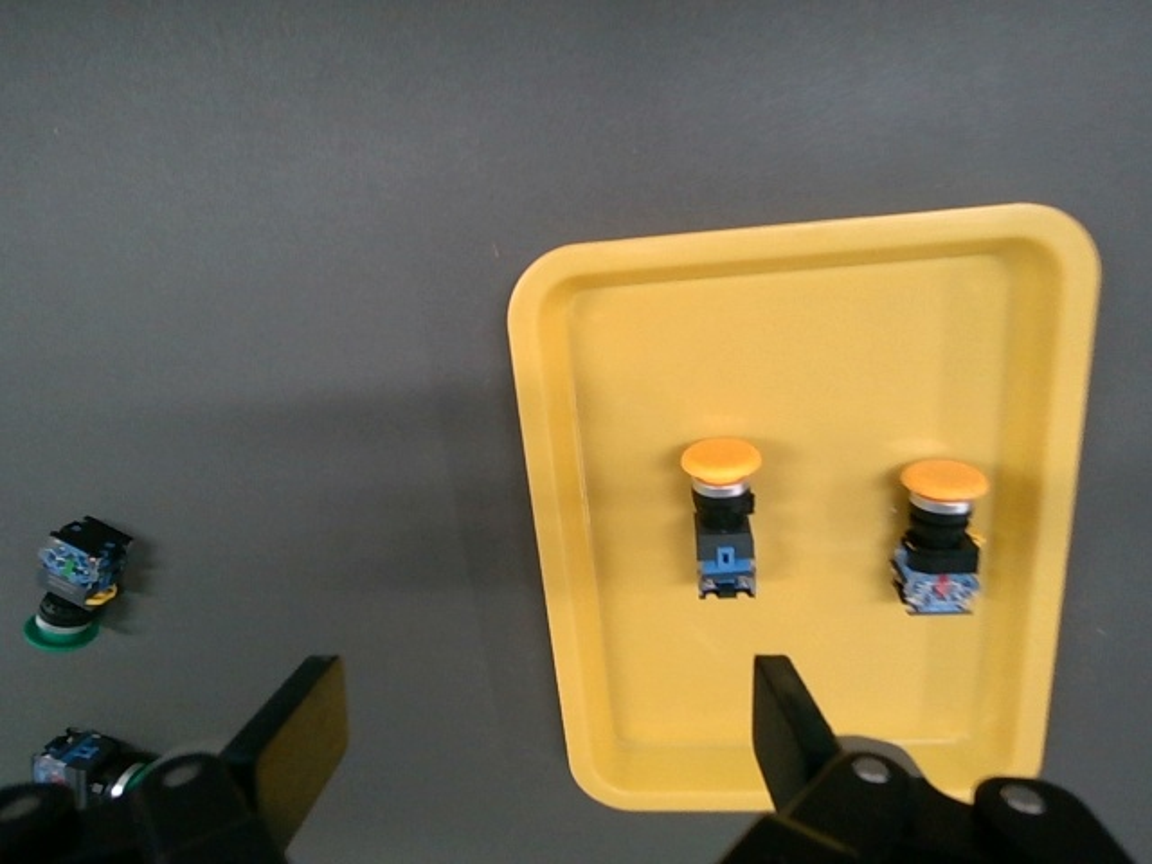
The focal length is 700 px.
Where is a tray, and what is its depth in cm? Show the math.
Pixel: (594, 468)
Edge pixels: (537, 541), (1075, 493)
Size in the image = sqrt((1075 - 537)^2 + (541 - 493)^2) = 540 px
Real size: about 26.8 cm
Distance from the camera = focal length * real size / size in the image = 700 * 26.8 / 540 = 34.7 cm
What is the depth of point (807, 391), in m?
0.36
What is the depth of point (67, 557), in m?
0.41
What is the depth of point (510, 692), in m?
0.44
